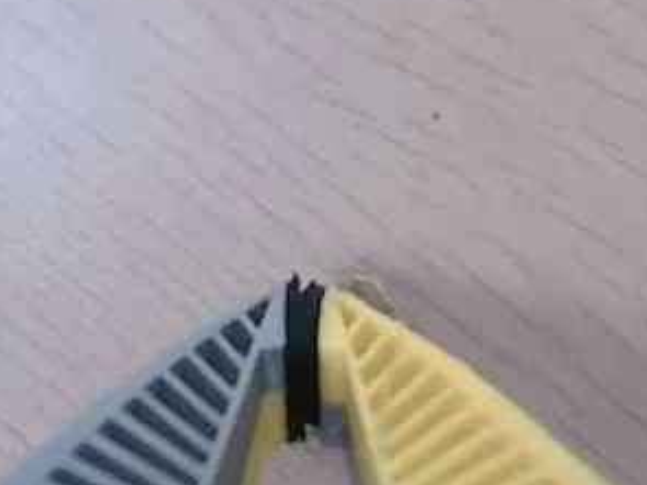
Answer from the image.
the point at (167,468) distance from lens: 9.6 centimetres.
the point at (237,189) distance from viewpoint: 12.9 centimetres.
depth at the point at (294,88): 12.6 centimetres.
